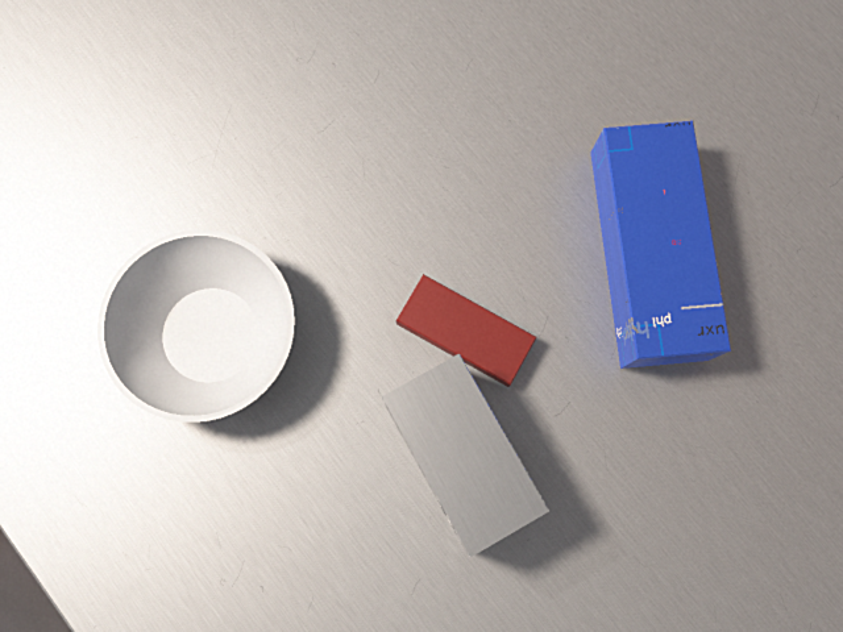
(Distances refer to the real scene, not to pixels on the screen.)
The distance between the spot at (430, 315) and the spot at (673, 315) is 131 millimetres.
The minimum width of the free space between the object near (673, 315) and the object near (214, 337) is 178 millimetres.
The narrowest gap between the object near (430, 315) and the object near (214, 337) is 58 millimetres.
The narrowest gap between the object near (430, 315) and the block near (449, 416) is 5 millimetres.
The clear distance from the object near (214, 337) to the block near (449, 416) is 55 millimetres.
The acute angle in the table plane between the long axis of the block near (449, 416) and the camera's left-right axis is 61 deg.
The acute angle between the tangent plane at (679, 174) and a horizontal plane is 0 deg.
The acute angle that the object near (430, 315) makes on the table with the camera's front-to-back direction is 64 deg.
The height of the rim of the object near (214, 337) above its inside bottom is 33 millimetres.
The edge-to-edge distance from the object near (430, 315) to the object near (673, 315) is 47 millimetres.
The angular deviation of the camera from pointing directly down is 11 deg.
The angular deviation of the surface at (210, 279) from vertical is 40 deg.
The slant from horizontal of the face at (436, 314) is 0 deg.
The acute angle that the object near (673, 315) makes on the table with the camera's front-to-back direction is 9 deg.
